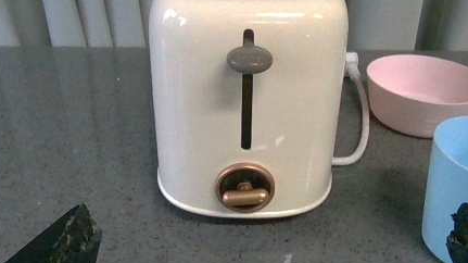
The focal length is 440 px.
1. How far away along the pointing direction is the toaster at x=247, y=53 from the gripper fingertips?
14.2 centimetres
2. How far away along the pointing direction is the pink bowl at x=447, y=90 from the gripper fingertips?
34.5 centimetres
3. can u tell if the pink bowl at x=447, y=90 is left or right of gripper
Right
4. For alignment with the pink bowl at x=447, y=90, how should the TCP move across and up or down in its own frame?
Right: 23.3 centimetres, then down: 13.9 centimetres
